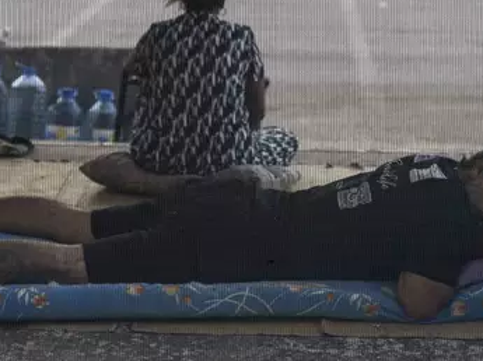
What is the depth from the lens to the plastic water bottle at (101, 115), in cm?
593.8
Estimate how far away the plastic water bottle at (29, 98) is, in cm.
588.3
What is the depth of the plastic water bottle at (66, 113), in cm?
600.8
